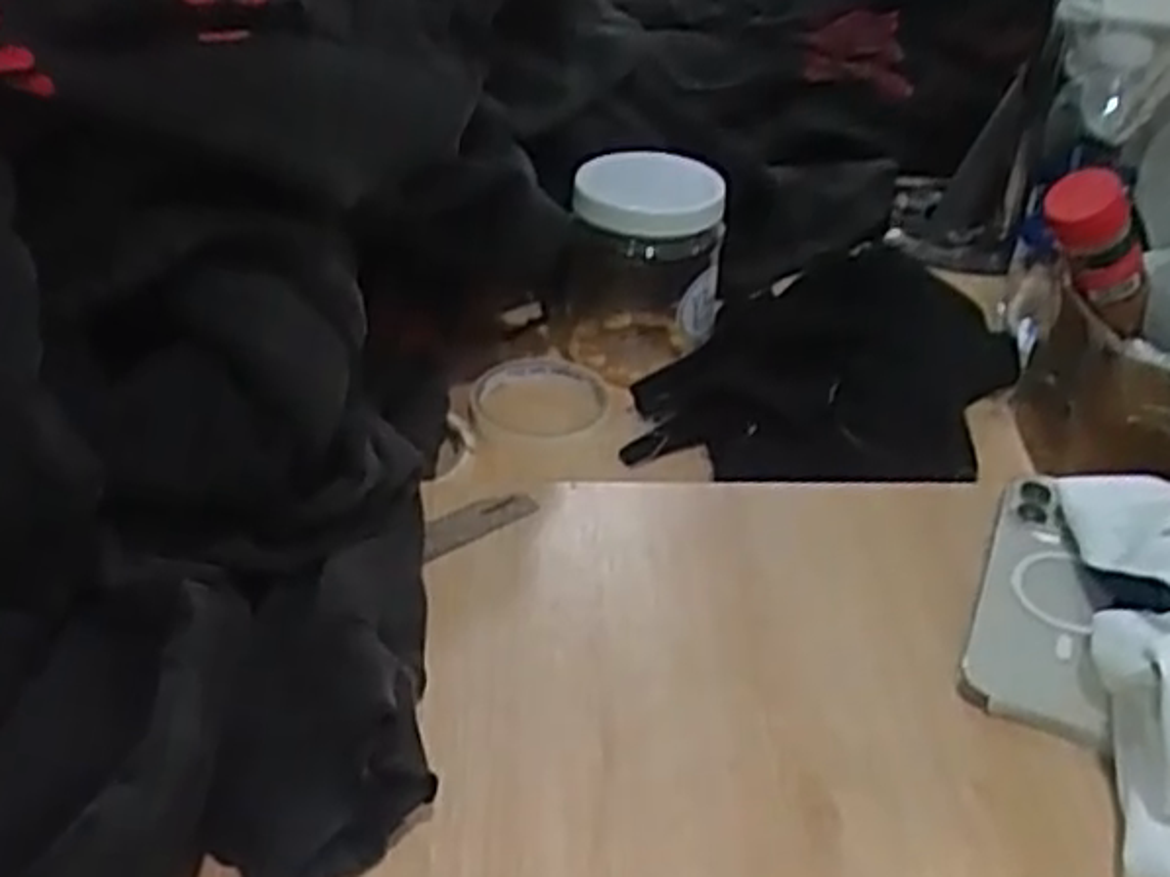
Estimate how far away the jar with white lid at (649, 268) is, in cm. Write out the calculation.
Edge pixels: (628, 150), (628, 386)
Actual size ≈ 15.1 cm
Size in the image = 386 − 150 = 236 px
Focal length ≈ 1230 px
Distance from the camera = focal length × actual size / size in the image = 1230 × 15.1 / 236 = 78.7 cm
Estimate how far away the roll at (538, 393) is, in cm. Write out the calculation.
Edge pixels: (470, 398), (607, 398)
Actual size ≈ 8.5 cm
Size in the image = 607 − 470 = 137 px
Distance from the camera = focal length × actual size / size in the image = 1230 × 8.5 / 137 = 76.3 cm
